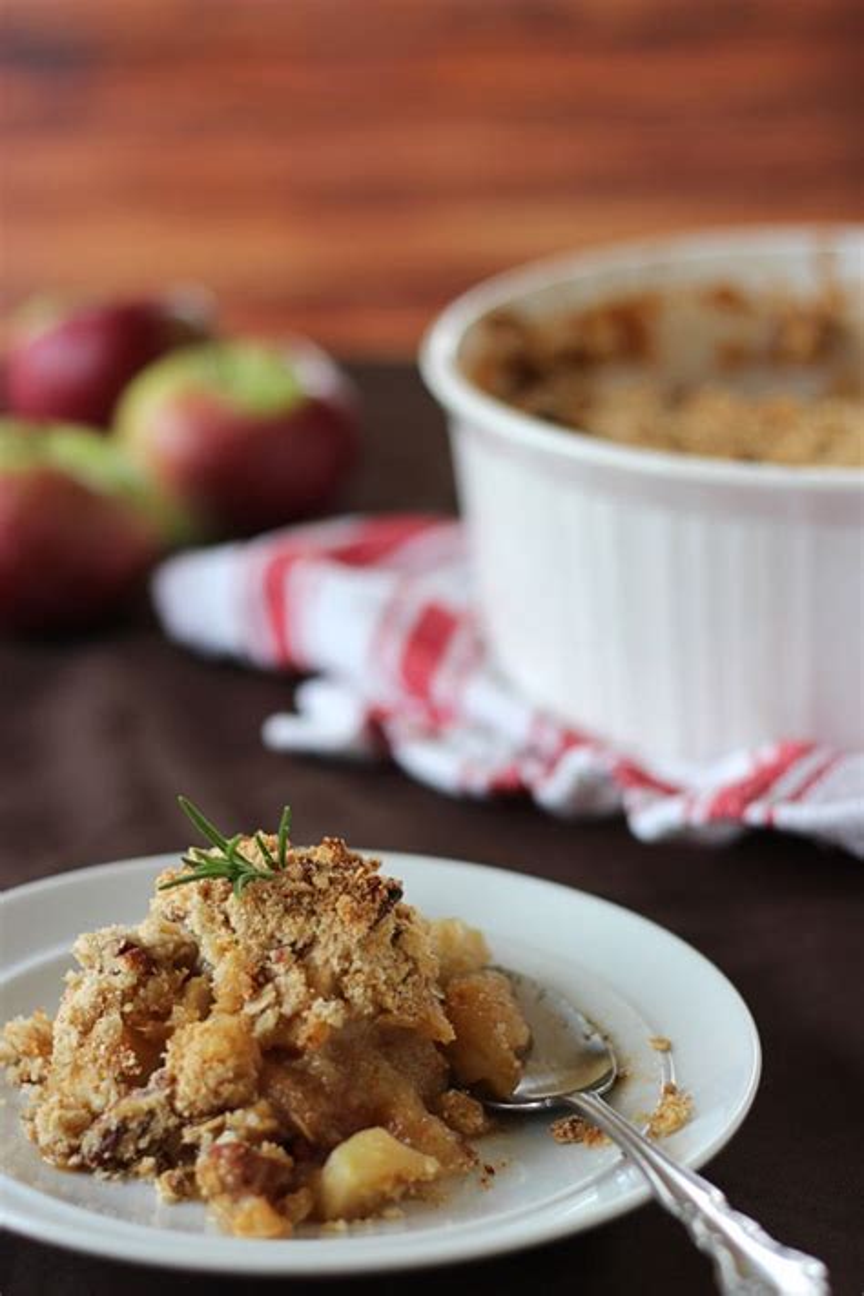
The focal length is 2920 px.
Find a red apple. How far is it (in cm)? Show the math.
Location: (243, 431)
Opposite edges: (117, 416), (356, 445)
Apparent size = √((356 - 117)² + (445 - 416)²) = 241 px
Real size ≈ 8.0 cm
Distance from the camera = focal length × real size / apparent size = 2920 × 8.0 / 241 = 96.9 cm
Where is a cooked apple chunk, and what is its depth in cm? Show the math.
Location: (485, 1032)
Opposite edges: (476, 972), (496, 1096)
Apparent size = √((496 - 476)² + (1096 - 972)²) = 126 px
Real size ≈ 2.5 cm
Distance from the camera = focal length × real size / apparent size = 2920 × 2.5 / 126 = 57.9 cm
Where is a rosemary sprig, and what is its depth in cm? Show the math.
Location: (230, 853)
Opposite edges: (183, 857), (287, 852)
Apparent size = √((287 - 183)² + (857 - 852)²) = 104 px
Real size ≈ 2.0 cm
Distance from the camera = focal length × real size / apparent size = 2920 × 2.0 / 104 = 56.2 cm
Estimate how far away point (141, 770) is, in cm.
79.3
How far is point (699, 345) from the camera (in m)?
0.92
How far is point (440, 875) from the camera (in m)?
0.65
